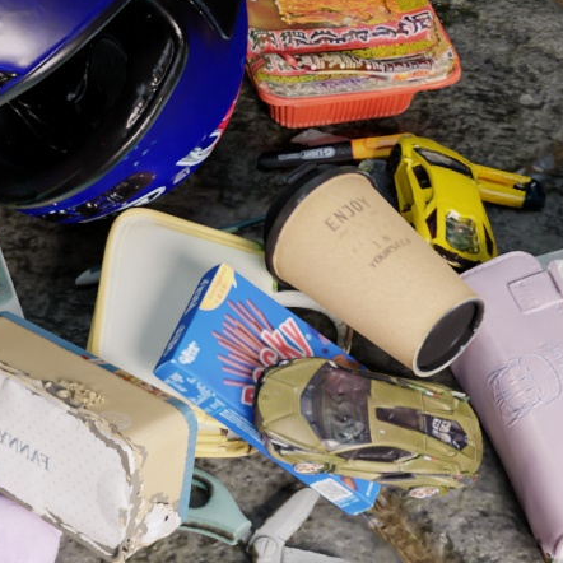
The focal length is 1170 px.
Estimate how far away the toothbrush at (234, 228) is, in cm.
85.0
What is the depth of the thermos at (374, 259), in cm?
74.4
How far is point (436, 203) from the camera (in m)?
0.808
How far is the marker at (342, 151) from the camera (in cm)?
90.1
